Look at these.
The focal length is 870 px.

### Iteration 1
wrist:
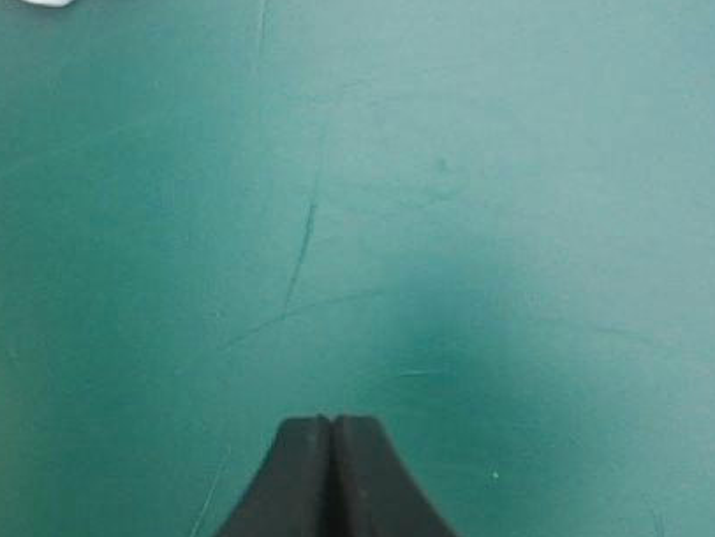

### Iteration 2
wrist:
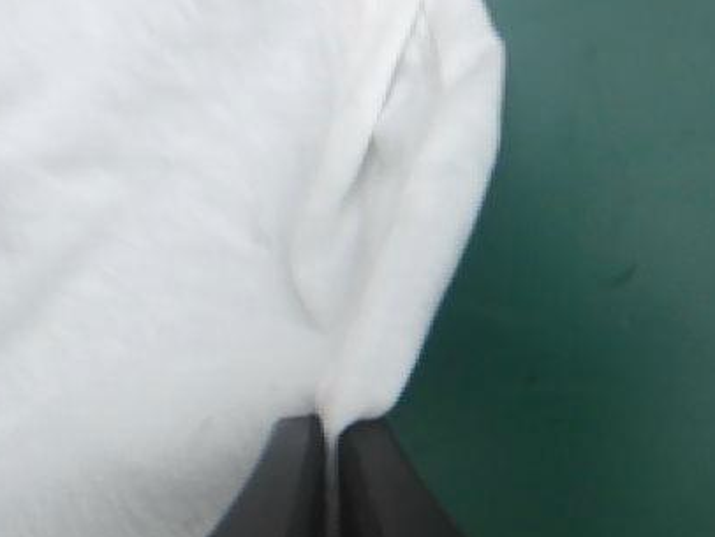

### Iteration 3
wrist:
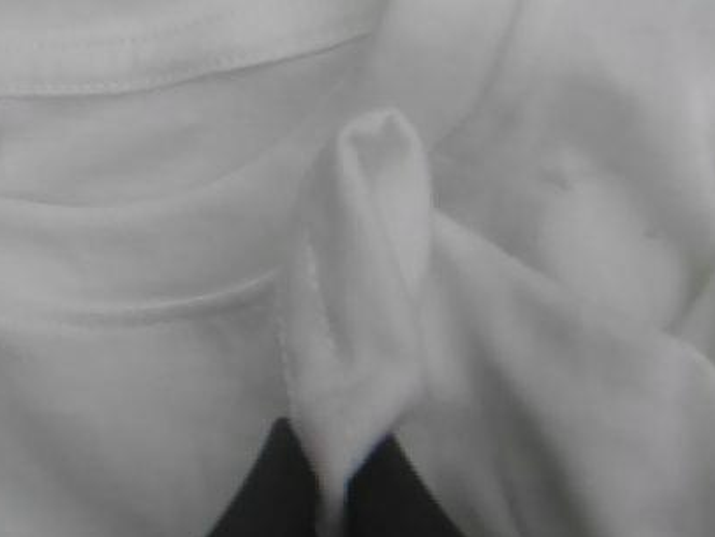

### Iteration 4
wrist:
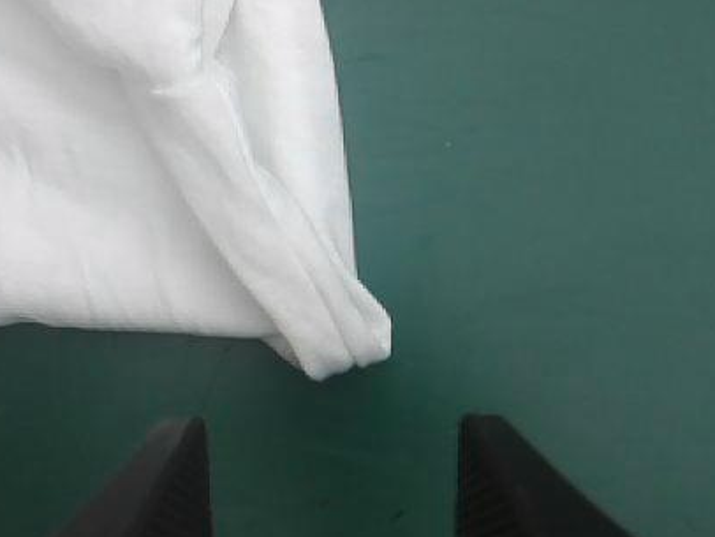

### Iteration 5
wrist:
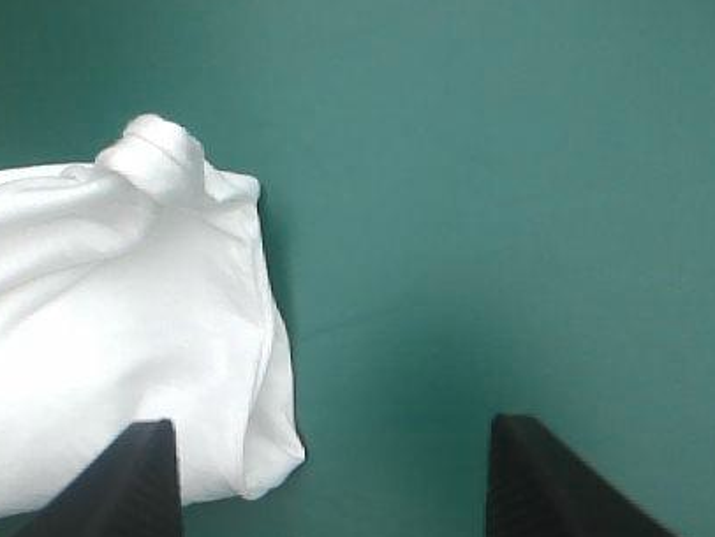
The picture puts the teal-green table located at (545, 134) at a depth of 304 mm.
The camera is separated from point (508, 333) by 299 mm.
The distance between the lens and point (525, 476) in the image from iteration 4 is 100 mm.
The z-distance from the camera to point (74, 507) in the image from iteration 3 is 162 mm.
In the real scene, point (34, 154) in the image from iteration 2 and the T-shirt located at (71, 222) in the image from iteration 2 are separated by 19 mm, point to point.
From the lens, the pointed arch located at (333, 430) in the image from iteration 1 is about 113 mm away.
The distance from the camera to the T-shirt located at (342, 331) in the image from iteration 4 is 221 mm.
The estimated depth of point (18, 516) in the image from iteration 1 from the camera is 226 mm.
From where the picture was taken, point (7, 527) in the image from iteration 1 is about 226 mm away.
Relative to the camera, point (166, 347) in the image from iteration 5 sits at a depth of 285 mm.
